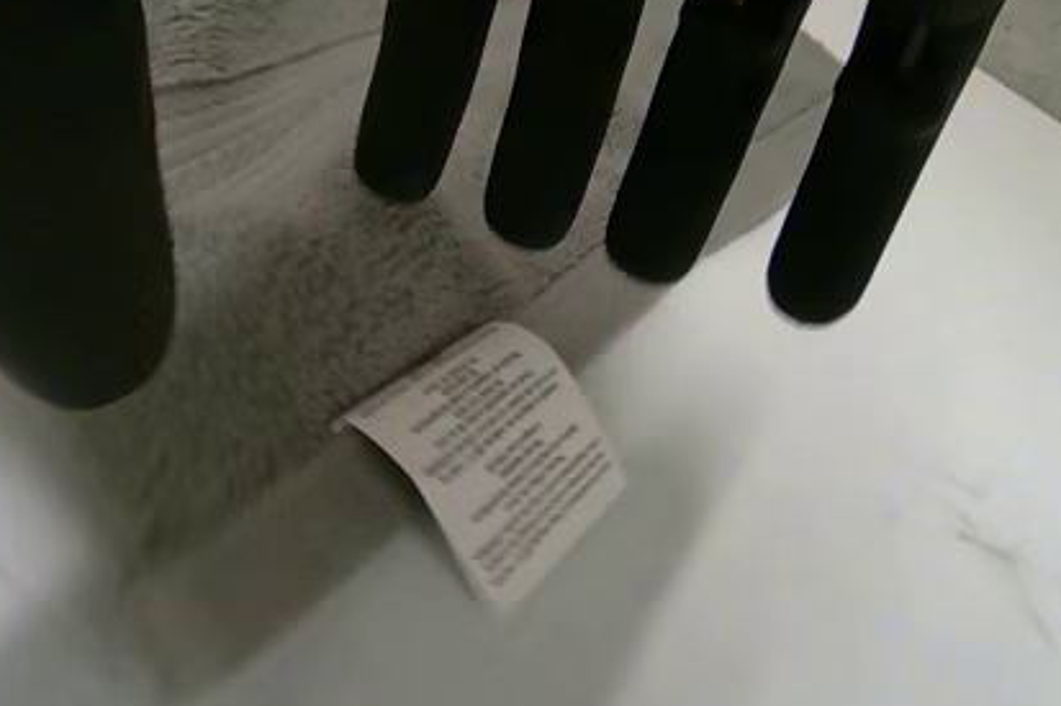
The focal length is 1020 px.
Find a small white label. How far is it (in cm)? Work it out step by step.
Pixel: (494, 432)
Edge pixels: (432, 363), (573, 546)
Apparent size = √((573 − 432)² + (546 − 363)²) = 231 px
Actual size ≈ 4.1 cm
Depth = focal length × actual size ÷ apparent size = 1020 × 4.1 ÷ 231 = 18.1 cm
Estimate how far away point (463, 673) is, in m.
0.153
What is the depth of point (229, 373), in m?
0.172
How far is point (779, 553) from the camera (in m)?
0.199
